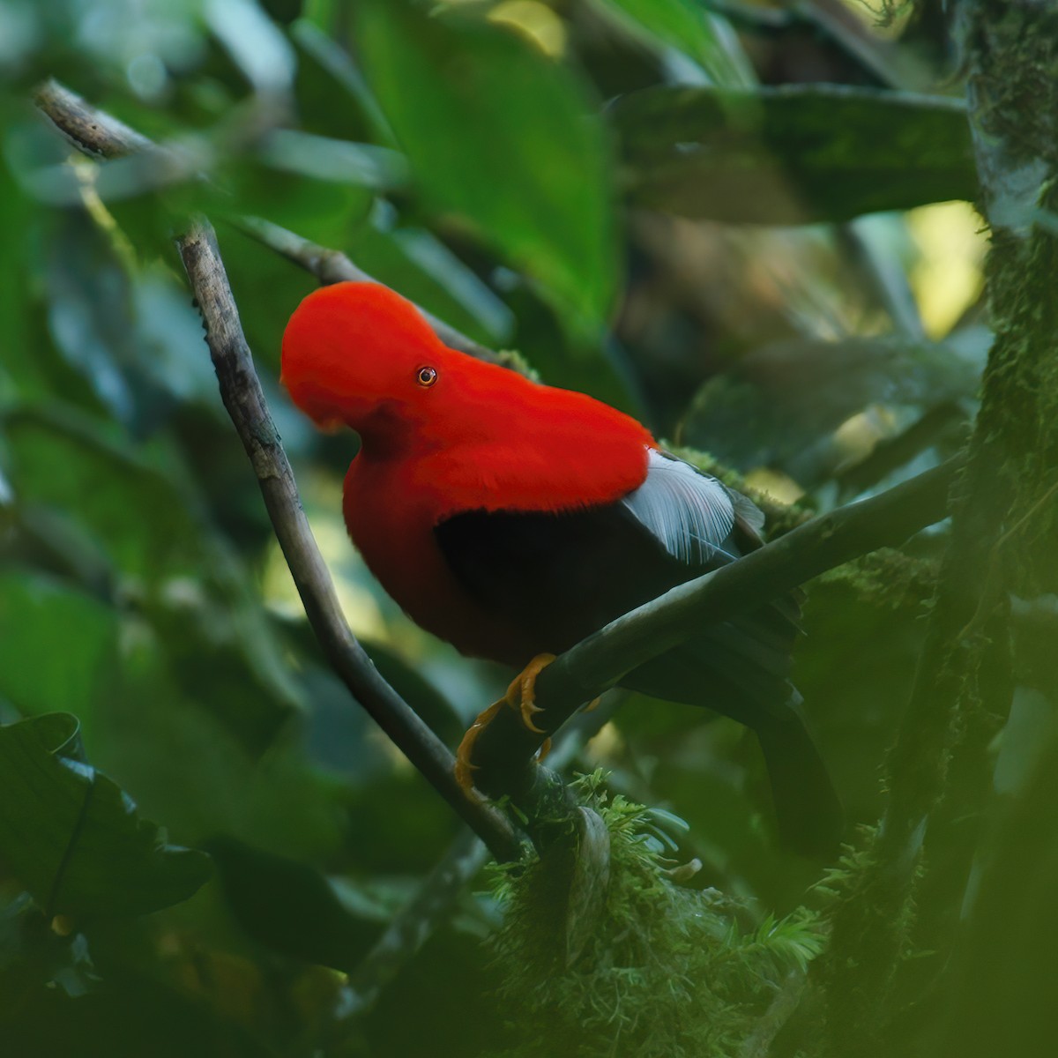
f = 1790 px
[INFO] distance camera to the red bird located at (540, 524): 68.9 cm.
[INFO] closer: the spot at pixel (1031, 807) or the spot at pixel (428, 909): The spot at pixel (1031, 807).
[INFO] line length the spot at pixel (428, 909) to the red bird located at (540, 524): 22.2 cm.
[INFO] 3D distance between the spot at pixel (1031, 630) and the spot at pixel (1049, 726): 3.5 cm.
[INFO] the spot at pixel (1049, 726) range from camera: 57.9 cm.
